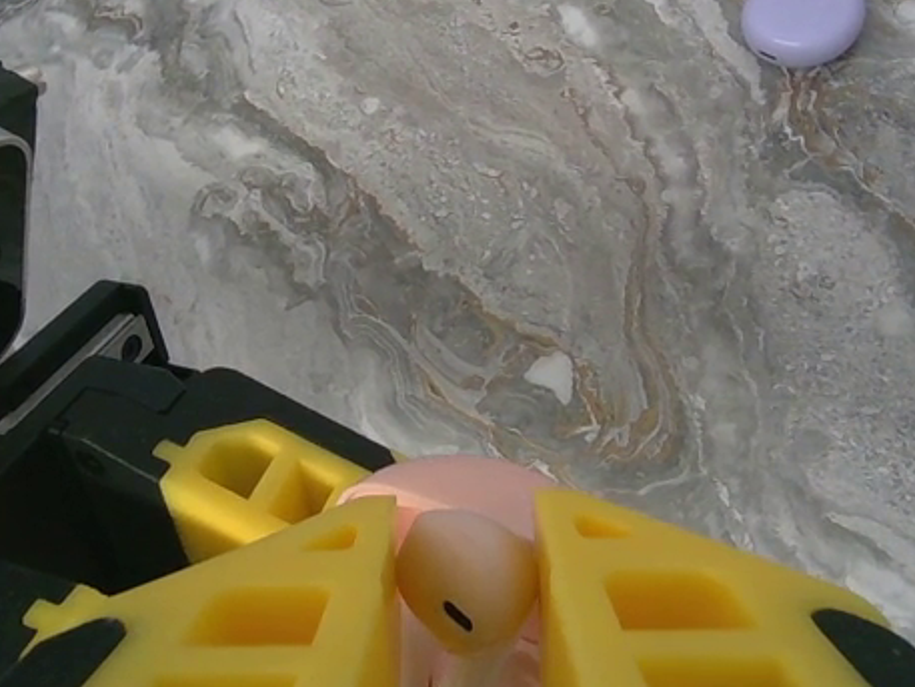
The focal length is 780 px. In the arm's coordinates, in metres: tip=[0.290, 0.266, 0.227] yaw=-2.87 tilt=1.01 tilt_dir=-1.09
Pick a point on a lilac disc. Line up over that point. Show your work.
Lilac disc: at (803, 15)
Spot straight below the gripper: (465, 531)
Offset right in the picture ≈ 0.096 m
Offset up in the picture ≈ 0.229 m
Picture right, in the arm's axes = (cos(yaw), sin(yaw)) = (cos(-2.87), sin(-2.87)) = (-0.963, -0.268)
Picture up, in the arm's axes = (-sin(yaw), cos(yaw)) = (0.268, -0.963)
Move = offset right × picture right + offset up × picture up = 0.096 × (-0.963, -0.268) + 0.229 × (0.268, -0.963) = (-0.031, -0.246) m
Target = tip + move = (0.290, 0.266) + (-0.031, -0.246) = (0.259, 0.020) m
Length of the move = √((-0.031)² + (-0.246)²) = 0.248 m
Lined up already (within 0.02 m)? 0.248 ≥ 0.02, so no
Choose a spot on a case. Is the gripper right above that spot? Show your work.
Case: at (459, 483)
Spot straight below the gripper: (465, 531)
Offset right in the picture ≈ -0.005 m
Offset up in the picture ≈ 0.009 m
Picture right, in the arm's axes = (cos(yaw), sin(yaw)) = (cos(-2.87), sin(-2.87)) = (-0.963, -0.268)
Picture up, in the arm's axes = (-sin(yaw), cos(yaw)) = (0.268, -0.963)
Move = offset right × picture right + offset up × picture up = -0.005 × (-0.963, -0.268) + 0.009 × (0.268, -0.963) = (0.007, -0.007) m
Target = tip + move = (0.290, 0.266) + (0.007, -0.007) = (0.297, 0.259) m
Length of the move = √(0.007² + (-0.007)²) = 0.010 m
Lined up (within 0.02 m)? 0.010 < 0.02, so yes
